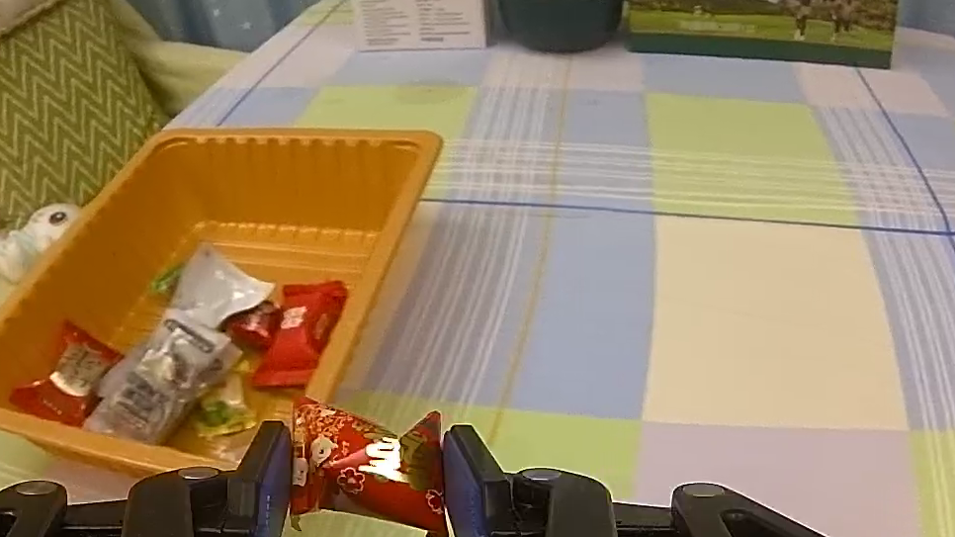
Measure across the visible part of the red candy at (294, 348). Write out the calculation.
Actual span ~ 6.2 cm
Opposite edges: (282, 387), (317, 283)
Span in pixels = sqrt((317 - 282)**2 + (387 - 283)**2) = 110 px
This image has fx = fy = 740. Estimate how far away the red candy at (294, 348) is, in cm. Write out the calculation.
Distance from the camera = focal length * actual span / span in pixels = 740 * 6.2 / 110 = 41.7 cm
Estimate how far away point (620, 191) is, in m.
0.491
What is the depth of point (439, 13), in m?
0.701
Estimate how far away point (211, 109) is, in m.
0.687
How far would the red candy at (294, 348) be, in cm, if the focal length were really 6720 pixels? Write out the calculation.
Distance from the camera = focal length * actual span / span in pixels = 6720 * 6.2 / 110 = 378.8 cm
